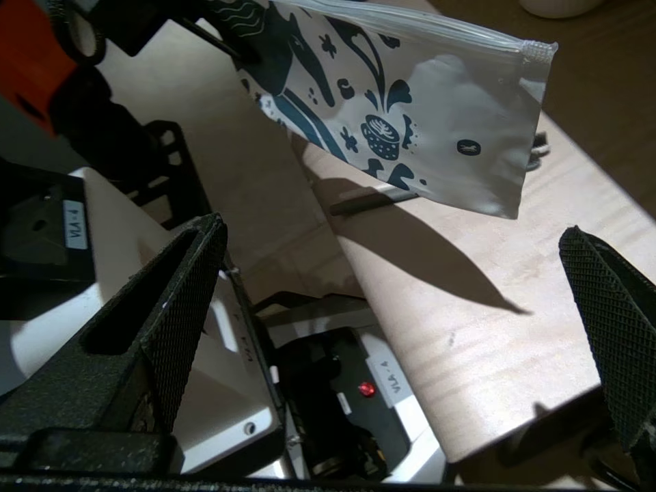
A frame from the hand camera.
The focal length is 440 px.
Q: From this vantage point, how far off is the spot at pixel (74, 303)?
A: 25.7 centimetres.
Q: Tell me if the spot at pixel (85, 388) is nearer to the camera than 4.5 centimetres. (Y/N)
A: N.
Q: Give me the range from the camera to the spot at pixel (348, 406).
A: 83.1 centimetres.
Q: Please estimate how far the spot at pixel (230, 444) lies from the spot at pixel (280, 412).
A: 5.5 centimetres.
